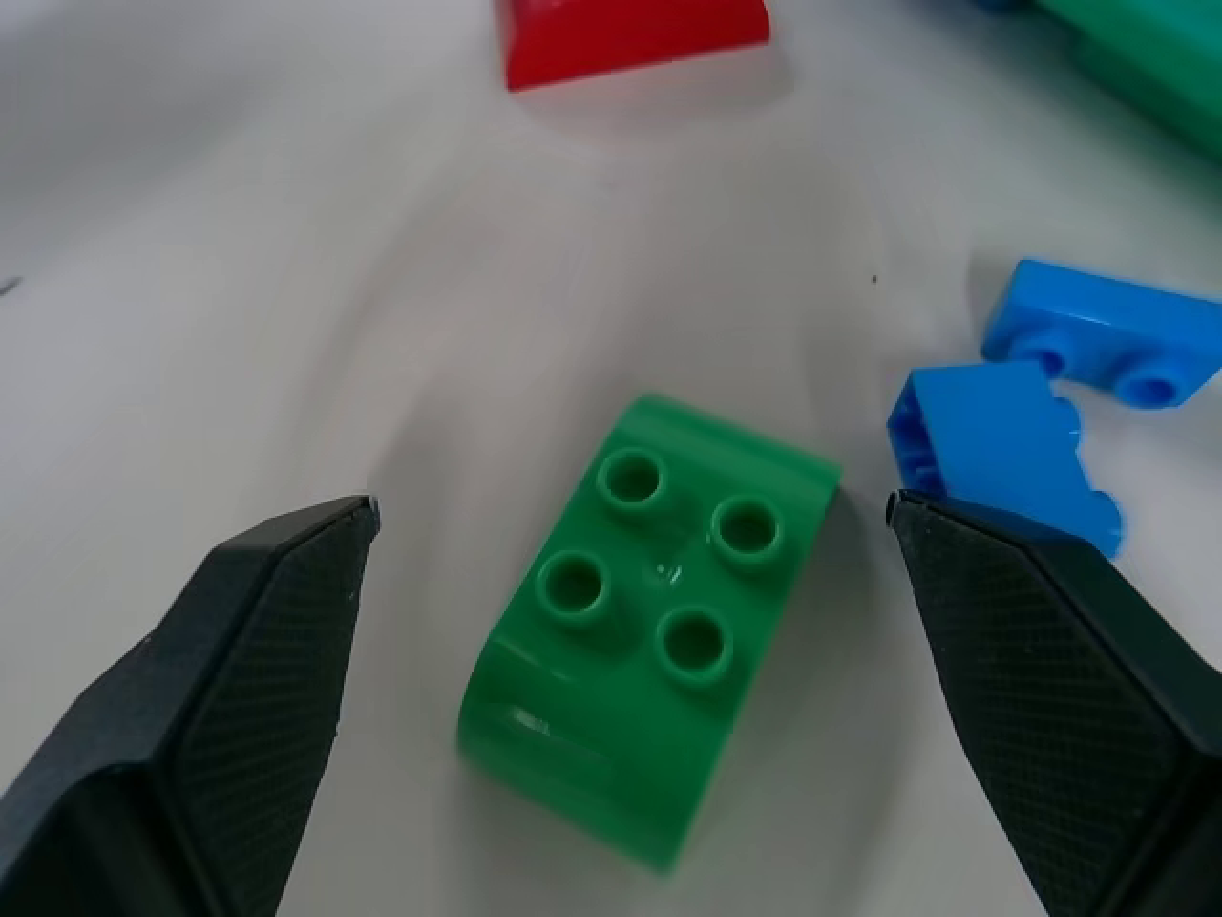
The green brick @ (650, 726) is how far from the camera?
8.5 centimeters.
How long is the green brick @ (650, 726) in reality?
5.5 centimeters.
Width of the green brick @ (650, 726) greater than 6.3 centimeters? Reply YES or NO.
NO.
